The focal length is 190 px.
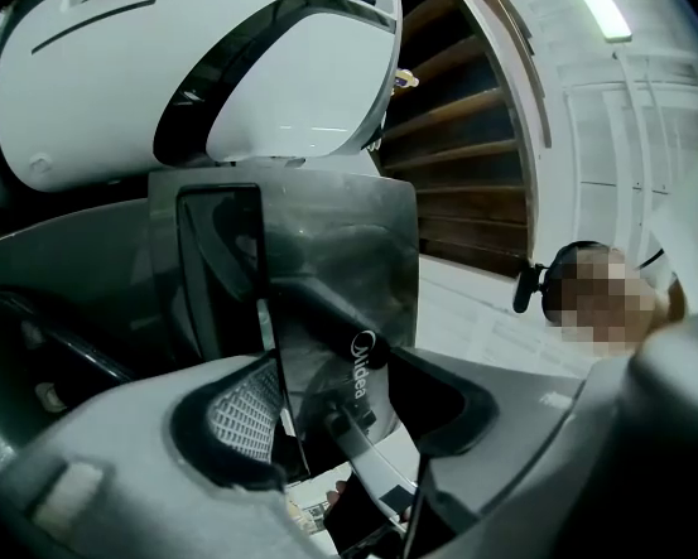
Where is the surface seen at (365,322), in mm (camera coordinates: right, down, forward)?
(9, 24, 106)

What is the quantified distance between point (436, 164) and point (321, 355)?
167.7 centimetres

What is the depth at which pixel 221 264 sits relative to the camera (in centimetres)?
7.9

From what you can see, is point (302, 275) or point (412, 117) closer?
point (302, 275)

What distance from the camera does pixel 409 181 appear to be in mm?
1570

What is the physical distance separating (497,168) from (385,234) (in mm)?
1391

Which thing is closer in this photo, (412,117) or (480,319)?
(412,117)

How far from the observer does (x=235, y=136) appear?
261mm

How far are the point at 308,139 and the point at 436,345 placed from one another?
259.5 centimetres

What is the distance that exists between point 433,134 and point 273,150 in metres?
1.277

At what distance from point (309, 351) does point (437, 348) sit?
2649 mm

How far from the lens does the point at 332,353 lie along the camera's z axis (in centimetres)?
10.1

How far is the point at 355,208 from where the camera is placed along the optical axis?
3.70 inches

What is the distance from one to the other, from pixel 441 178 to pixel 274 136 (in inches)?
55.28

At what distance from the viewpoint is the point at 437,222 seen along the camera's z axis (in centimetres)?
177.0

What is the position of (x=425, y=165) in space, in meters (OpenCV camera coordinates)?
(0.659, -0.925, 1.368)

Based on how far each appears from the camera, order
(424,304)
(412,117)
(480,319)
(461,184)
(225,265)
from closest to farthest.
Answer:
(225,265), (412,117), (461,184), (480,319), (424,304)

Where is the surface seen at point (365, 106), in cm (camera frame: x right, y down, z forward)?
(4.1, -34.5, 29.3)

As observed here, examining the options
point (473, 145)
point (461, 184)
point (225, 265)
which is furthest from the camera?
point (461, 184)

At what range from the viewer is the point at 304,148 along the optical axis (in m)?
0.384

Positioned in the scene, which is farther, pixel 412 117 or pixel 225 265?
pixel 412 117

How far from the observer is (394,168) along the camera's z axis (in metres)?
1.564

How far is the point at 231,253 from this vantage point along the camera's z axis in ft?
0.262
